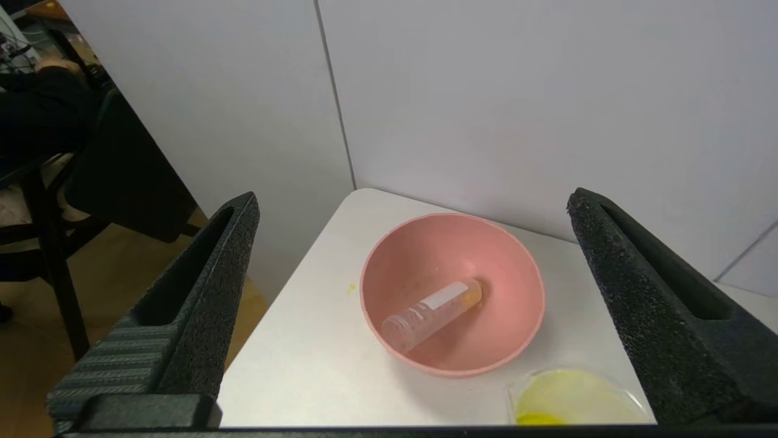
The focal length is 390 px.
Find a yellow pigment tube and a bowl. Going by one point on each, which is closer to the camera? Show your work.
Yellow pigment tube: pixel (432, 313), depth ~ 33.2 cm
Bowl: pixel (516, 340), depth ~ 29.9 cm
Comparison: 29.9 < 33.2
Answer: bowl
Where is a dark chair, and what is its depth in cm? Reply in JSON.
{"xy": [91, 183], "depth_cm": 80.1}
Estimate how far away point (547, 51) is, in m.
0.287
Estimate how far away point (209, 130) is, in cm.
57.0
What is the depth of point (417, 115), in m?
0.383
